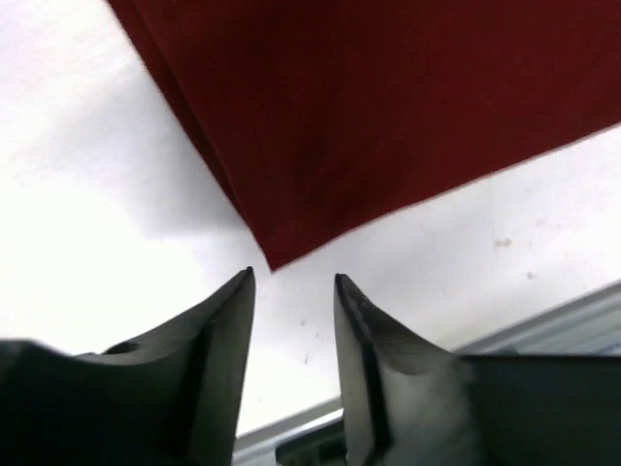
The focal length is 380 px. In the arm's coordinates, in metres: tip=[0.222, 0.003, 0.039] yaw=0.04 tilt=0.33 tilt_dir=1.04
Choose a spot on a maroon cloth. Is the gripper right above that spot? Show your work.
Maroon cloth: at (331, 114)
Going straight down, the gripper lands at: (284, 236)
Error right in the picture ≈ 0.019 m
Error up in the picture ≈ 0.055 m
Picture right, in the arm's axes = (cos(yaw), sin(yaw)) = (cos(0.04), sin(0.04)) = (0.999, 0.040)
Picture up, in the arm's axes = (-sin(yaw), cos(yaw)) = (-0.040, 0.999)
Move = error right × picture right + error up × picture up = 0.019 × (0.999, 0.040) + 0.055 × (-0.040, 0.999) = (0.017, 0.056) m
Goal = tip + move = (0.222, 0.003) + (0.017, 0.056) = (0.239, 0.059) m
Distance to move = √(0.017² + 0.056²) = 0.059 m
Lined up (within 0.02 m)? 0.059 ≥ 0.02, so no
